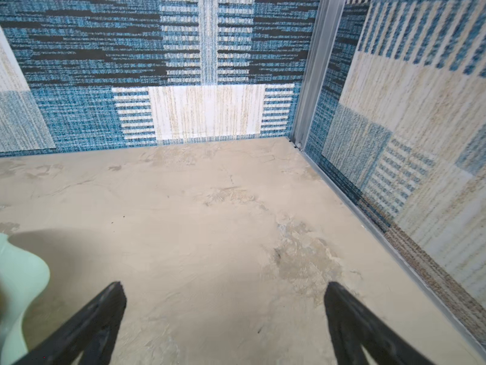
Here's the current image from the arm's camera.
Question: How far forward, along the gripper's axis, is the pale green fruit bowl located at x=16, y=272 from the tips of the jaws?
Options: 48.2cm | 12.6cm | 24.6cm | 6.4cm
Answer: 6.4cm

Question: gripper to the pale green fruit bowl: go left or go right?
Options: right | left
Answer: left

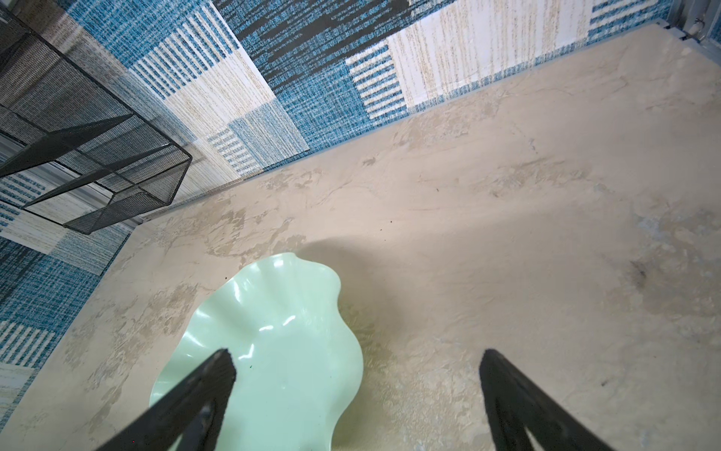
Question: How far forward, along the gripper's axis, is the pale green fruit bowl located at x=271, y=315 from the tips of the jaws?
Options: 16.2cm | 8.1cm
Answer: 16.2cm

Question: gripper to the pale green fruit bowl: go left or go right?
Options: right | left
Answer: left

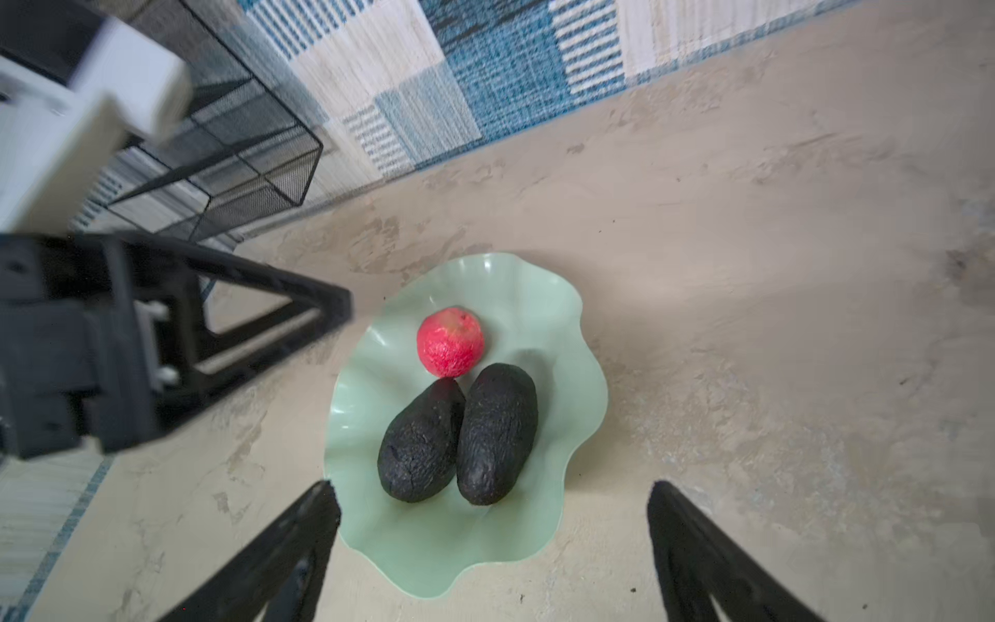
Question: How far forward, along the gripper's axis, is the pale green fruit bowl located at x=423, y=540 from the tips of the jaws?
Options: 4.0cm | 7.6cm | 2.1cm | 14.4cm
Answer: 7.6cm

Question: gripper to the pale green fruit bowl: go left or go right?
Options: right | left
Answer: left

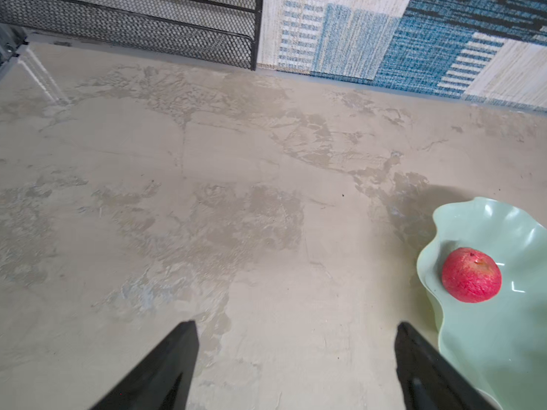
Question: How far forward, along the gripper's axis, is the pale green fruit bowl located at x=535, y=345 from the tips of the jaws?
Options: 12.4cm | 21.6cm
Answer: 12.4cm

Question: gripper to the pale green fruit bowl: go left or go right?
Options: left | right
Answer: right

